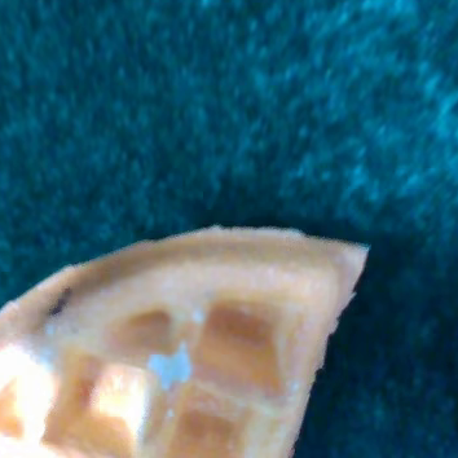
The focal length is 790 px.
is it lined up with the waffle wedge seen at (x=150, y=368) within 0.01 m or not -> No.
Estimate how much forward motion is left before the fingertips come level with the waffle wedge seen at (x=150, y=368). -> Approx. 23 mm.
